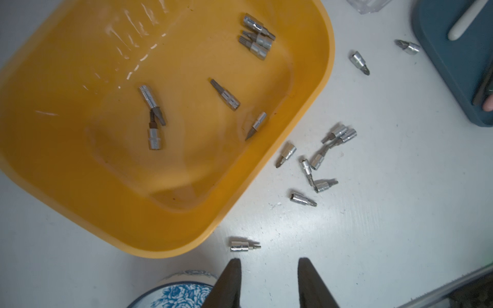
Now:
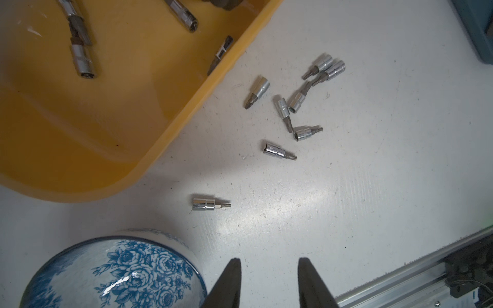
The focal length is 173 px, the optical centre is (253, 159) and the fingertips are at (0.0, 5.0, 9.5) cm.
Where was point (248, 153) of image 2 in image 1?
[276, 202]
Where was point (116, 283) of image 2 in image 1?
out of view
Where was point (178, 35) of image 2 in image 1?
[225, 114]
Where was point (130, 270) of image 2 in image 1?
[177, 303]
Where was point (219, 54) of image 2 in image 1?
[255, 125]
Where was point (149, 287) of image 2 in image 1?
out of view
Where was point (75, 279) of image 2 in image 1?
out of view
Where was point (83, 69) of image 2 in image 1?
[153, 146]
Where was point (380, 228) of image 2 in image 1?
[388, 266]
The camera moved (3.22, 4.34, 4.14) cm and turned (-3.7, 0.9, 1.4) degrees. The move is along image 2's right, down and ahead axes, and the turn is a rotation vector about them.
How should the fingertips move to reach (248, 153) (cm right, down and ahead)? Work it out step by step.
In image 1: (276, 202)
Lens distortion: small, but non-square pixels can throw off triangulation
Depth by eye ≈ 18.6 cm
Right of the camera = (x - centre x) · depth / focal length = (248 - 253) · 18.6 / 173 = -0.5 cm
Down from the camera = (y - centre y) · depth / focal length = (153 - 159) · 18.6 / 173 = -0.6 cm
From the fingertips = (right, down, depth) - fingertips = (-0.5, -0.6, 18.6) - (0.0, 5.0, 9.5) = (-0.5, -5.6, 9.1) cm
If I closed now, would that point be between the fingertips? no
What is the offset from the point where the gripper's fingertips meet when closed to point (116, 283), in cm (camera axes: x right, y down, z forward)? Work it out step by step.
In image 1: out of view, so can't triangulate
Depth by eye ≈ 15.8 cm
Right of the camera ≈ -12.7 cm
Down from the camera ≈ 10.7 cm
From the fingertips = (right, down, depth) - fingertips = (-12.7, 10.7, 15.8) - (0.0, 5.0, 9.5) = (-12.7, 5.7, 6.3) cm
If I closed now, would that point be between the fingertips? no
